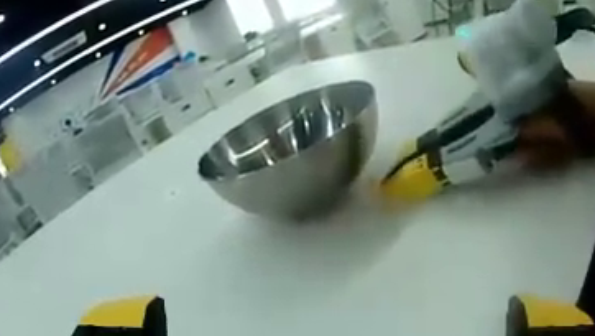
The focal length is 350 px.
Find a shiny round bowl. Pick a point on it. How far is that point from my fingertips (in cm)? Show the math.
Where the fingertips would meet: pixel (329, 270), depth ≈ 12.4 cm
Shiny round bowl: pixel (288, 162), depth ≈ 27.2 cm
Forward = object depth - fingertip depth = 27.2 - 12.4 = 14.8 cm
Right of the fingertips ≈ -3.5 cm
Down from the fingertips ≈ -3.0 cm
Straight-line distance = √(forward² + right² + down²) = √(14.8² + (-3.5)² + (-3.0)²) = 15.5 cm
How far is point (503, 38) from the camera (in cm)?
21.1
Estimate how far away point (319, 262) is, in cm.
28.2
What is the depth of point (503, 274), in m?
0.20
